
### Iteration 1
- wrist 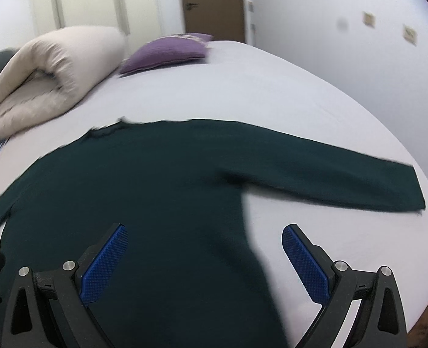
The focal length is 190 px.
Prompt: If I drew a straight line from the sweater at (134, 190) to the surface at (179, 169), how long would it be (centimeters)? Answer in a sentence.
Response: The segment joining the sweater at (134, 190) and the surface at (179, 169) has a length of 7.1 centimetres.

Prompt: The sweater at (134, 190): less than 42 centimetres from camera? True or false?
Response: True.


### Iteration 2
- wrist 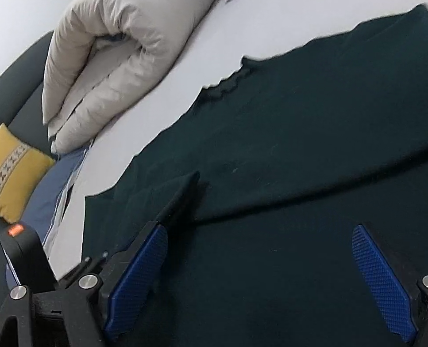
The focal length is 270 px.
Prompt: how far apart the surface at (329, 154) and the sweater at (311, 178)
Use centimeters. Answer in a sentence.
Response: The surface at (329, 154) and the sweater at (311, 178) sit about 2.5 centimetres from each other.

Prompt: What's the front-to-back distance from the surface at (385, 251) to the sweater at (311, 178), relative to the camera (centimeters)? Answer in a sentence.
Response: Along the optical axis, the sweater at (311, 178) is offset behind the surface at (385, 251) by 12.5 centimetres.

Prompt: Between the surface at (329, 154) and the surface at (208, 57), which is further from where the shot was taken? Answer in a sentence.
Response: Depth comparison of the surface at (208, 57) and the surface at (329, 154): the farther is the surface at (208, 57).

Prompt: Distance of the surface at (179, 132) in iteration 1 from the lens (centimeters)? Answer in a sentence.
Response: The distance between the lens and the surface at (179, 132) in iteration 1 is 33.0 centimetres.


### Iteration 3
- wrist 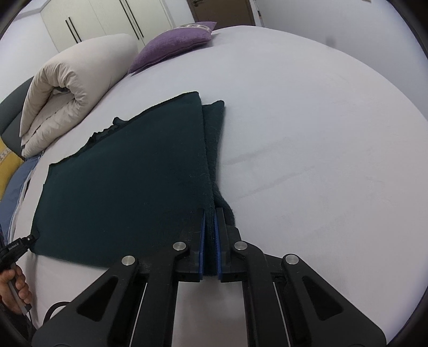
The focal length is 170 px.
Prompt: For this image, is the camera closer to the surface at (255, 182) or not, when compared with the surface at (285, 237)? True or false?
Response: False.

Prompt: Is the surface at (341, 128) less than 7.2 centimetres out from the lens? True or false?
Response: False.

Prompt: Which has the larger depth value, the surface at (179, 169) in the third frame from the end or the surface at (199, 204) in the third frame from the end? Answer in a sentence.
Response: Given the surface at (179, 169) in the third frame from the end and the surface at (199, 204) in the third frame from the end, the farther one from the lens is the surface at (179, 169) in the third frame from the end.

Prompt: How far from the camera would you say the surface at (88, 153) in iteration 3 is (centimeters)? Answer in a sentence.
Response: The surface at (88, 153) in iteration 3 appears at a camera distance of 26.9 centimetres.

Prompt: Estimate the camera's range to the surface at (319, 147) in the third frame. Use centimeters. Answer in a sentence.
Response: Seen from the camera, the surface at (319, 147) in the third frame lies at a depth of 15.0 centimetres.

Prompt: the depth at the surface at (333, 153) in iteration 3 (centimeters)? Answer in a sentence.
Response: The surface at (333, 153) in iteration 3 is at a depth of 14.0 centimetres.

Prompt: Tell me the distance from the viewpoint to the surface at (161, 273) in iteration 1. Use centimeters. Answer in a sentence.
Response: From the look of it, the surface at (161, 273) in iteration 1 is 16.6 centimetres from the camera.

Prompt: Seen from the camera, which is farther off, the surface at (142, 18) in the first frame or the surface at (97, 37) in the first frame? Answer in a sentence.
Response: Of the surface at (142, 18) in the first frame and the surface at (97, 37) in the first frame, the more distant from the viewpoint is the surface at (142, 18) in the first frame.

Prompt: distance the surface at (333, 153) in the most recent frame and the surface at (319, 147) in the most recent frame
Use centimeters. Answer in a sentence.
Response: distance from the surface at (333, 153) in the most recent frame to the surface at (319, 147) in the most recent frame is roughly 1.8 centimetres

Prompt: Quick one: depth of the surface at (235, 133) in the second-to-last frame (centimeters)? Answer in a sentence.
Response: The distance from the camera to the surface at (235, 133) in the second-to-last frame is 32.4 centimetres.

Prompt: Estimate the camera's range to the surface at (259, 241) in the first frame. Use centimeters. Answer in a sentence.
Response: The surface at (259, 241) in the first frame lies at roughly 18.5 centimetres from the camera.

